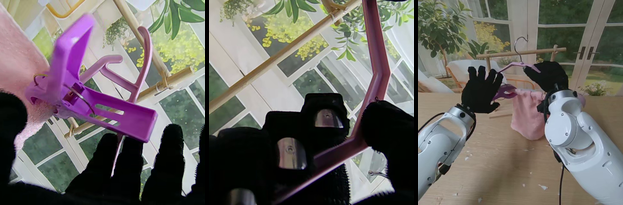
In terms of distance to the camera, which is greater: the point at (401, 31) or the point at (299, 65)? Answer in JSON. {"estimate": "point at (401, 31)"}
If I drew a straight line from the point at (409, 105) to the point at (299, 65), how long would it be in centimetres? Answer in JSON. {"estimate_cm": 39.8}
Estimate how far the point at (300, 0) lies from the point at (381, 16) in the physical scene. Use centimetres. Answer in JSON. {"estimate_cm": 28.6}
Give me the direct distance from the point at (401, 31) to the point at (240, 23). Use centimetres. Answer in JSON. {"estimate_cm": 53.1}
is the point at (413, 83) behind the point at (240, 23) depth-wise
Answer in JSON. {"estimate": true}
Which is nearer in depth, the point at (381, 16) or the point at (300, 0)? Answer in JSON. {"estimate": "point at (300, 0)"}
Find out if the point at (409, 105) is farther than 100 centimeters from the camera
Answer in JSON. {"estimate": false}
